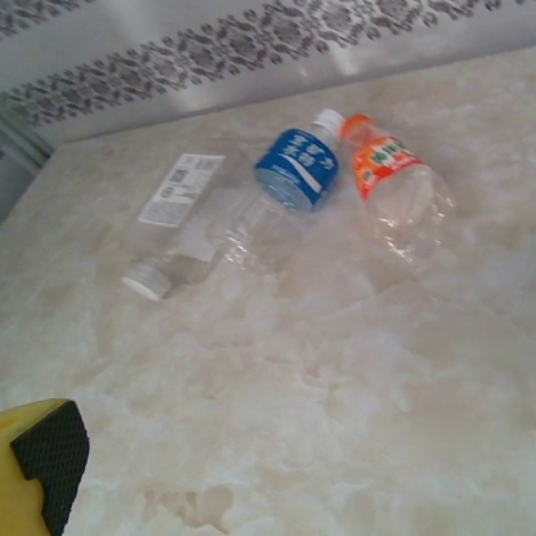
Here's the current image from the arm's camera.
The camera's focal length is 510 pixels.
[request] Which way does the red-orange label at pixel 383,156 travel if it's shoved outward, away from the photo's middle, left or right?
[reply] right
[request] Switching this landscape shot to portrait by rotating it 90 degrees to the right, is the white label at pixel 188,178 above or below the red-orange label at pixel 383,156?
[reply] above
